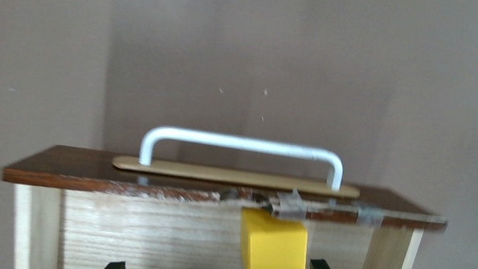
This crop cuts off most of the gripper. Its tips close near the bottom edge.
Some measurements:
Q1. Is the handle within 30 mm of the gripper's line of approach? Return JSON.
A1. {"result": false}

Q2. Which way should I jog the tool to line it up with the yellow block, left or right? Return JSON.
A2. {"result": "right"}

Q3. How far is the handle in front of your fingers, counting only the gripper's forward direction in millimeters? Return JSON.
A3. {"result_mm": 83}

